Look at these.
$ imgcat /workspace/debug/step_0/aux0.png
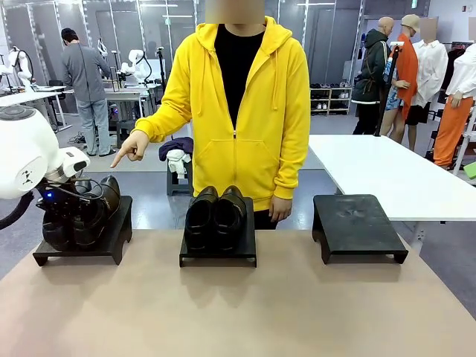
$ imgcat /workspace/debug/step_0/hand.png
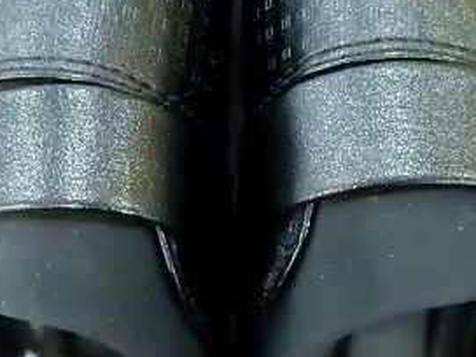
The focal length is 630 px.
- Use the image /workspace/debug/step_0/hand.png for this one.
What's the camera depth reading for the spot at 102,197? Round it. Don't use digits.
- Ten centimetres
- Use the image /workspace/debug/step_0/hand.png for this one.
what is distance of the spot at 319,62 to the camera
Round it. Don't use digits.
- Eleven centimetres
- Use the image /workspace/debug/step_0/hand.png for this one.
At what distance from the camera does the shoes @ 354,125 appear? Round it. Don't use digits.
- Ten centimetres
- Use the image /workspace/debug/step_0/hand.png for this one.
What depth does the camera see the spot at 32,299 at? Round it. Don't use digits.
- Ten centimetres
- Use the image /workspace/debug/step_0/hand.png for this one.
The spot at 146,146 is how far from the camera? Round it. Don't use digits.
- Eleven centimetres
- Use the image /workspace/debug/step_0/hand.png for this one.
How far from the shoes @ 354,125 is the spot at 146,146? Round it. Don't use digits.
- Three centimetres
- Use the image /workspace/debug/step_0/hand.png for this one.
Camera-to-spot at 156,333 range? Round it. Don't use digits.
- Ten centimetres
